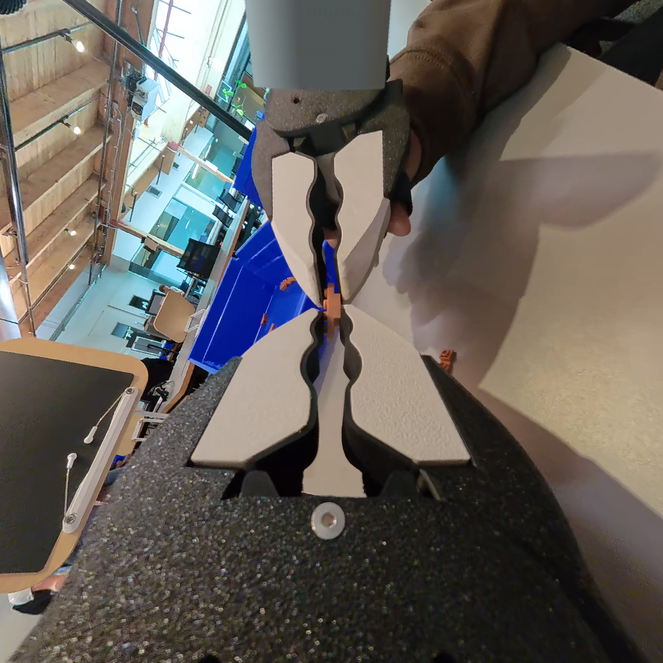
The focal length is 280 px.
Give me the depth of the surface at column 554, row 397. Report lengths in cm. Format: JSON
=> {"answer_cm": 13.8}
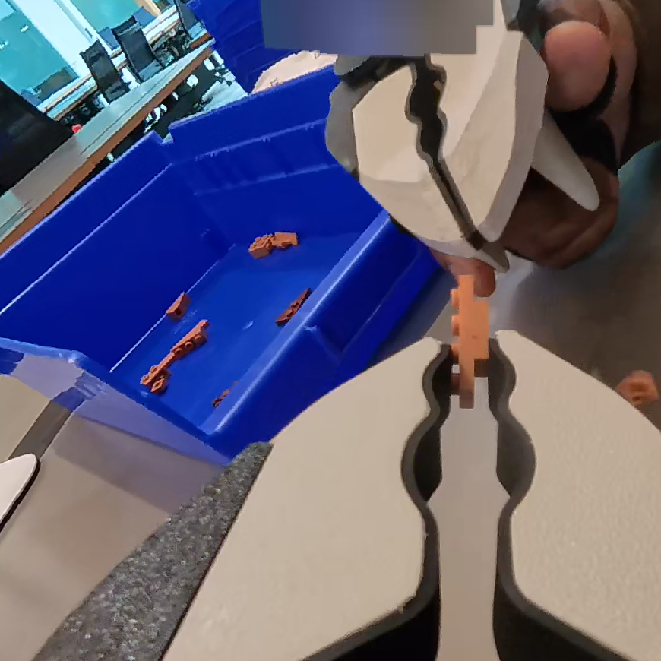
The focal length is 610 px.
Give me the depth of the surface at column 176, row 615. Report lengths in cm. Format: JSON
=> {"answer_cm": 7.2}
